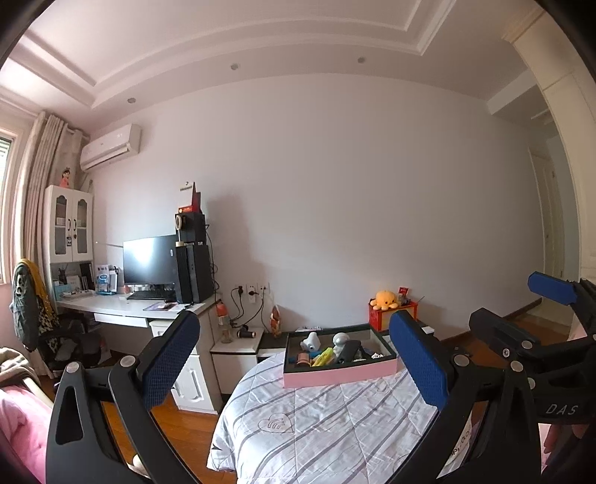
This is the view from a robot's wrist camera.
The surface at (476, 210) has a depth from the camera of 1.61 m.
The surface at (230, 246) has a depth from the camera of 1.62 m.
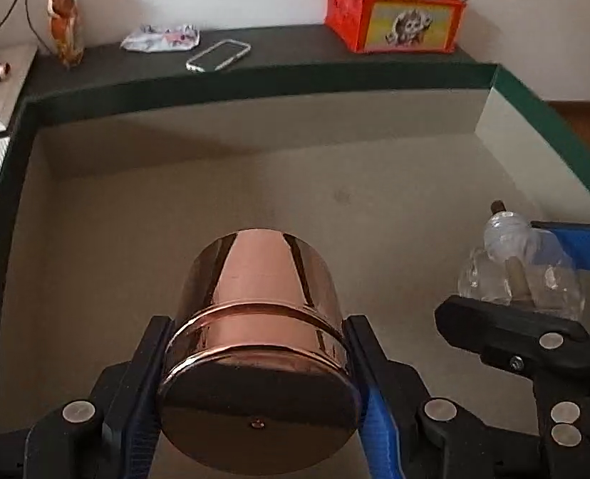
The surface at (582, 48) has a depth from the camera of 1.49 m.
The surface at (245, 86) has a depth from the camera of 0.21 m.
